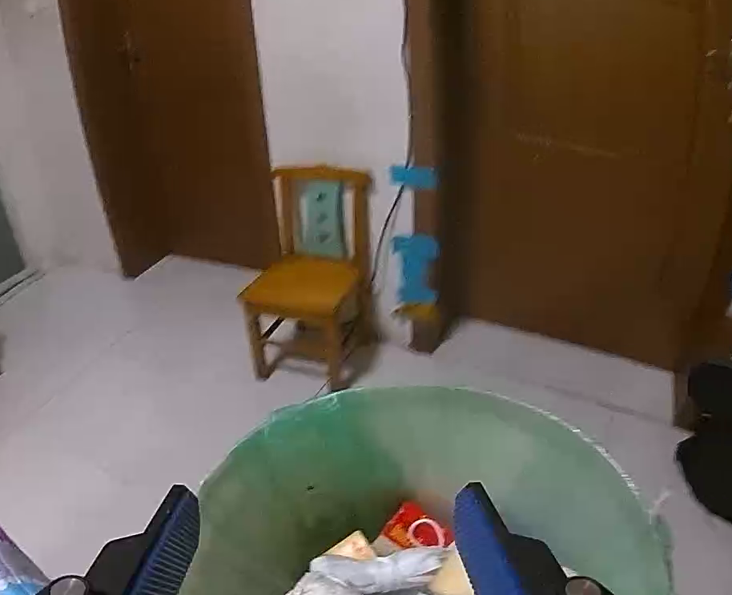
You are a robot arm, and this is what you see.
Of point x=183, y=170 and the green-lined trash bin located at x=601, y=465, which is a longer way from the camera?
The farther one is point x=183, y=170.
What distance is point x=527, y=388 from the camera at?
Around 4.0 ft.
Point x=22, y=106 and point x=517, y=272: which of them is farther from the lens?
Probably point x=22, y=106.
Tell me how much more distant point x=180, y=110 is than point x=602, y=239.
Approximately 1.2 ft.
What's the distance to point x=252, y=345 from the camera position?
It's roughly 4.1 ft from the lens.
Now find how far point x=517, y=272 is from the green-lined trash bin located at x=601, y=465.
That's roughly 3.9 ft.
